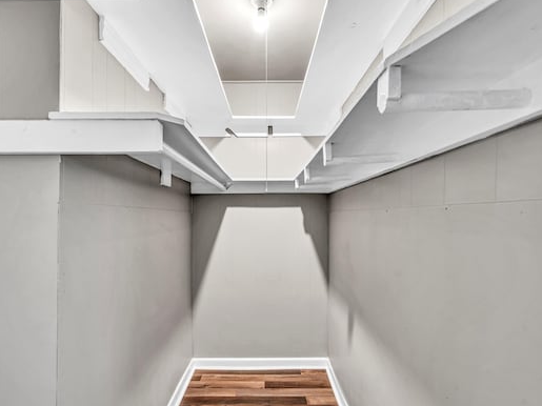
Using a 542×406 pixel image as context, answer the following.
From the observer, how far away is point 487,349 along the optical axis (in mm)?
853

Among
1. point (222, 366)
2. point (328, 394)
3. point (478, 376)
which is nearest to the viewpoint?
point (478, 376)

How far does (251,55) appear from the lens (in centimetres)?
241

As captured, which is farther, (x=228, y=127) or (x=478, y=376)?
(x=228, y=127)

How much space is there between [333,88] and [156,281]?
57.0 inches

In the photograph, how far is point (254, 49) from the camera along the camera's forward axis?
91.5 inches

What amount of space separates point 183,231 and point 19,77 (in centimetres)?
174

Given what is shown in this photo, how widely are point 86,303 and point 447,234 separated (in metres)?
1.19

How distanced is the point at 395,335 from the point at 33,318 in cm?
129

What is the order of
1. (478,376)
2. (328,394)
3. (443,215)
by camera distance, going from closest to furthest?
(478,376), (443,215), (328,394)

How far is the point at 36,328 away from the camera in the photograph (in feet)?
3.26

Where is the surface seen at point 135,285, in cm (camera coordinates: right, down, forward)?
(-63, 38, 160)

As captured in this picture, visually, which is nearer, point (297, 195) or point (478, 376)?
point (478, 376)

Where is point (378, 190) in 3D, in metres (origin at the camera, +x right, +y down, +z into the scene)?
(0.52, -0.06, 1.69)

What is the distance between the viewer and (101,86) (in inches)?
50.6

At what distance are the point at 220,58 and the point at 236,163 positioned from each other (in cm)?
87

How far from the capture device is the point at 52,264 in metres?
1.00

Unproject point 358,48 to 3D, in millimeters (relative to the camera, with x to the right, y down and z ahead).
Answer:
(378, -666, 1525)

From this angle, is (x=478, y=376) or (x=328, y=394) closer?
(x=478, y=376)

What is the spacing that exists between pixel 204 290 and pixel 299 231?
97 centimetres

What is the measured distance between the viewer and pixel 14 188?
1.00m

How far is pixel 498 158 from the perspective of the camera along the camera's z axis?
850 mm

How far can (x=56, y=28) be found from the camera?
1032 millimetres
